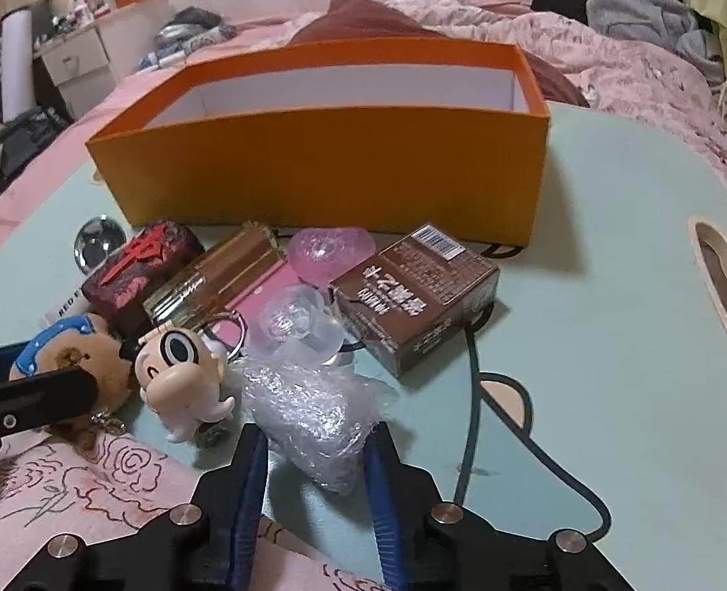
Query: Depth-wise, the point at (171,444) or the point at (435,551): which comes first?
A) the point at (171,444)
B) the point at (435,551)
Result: B
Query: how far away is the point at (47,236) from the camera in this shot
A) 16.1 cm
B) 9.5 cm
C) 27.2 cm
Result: C
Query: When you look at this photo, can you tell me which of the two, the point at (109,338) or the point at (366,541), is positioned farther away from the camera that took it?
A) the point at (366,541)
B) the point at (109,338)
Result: B
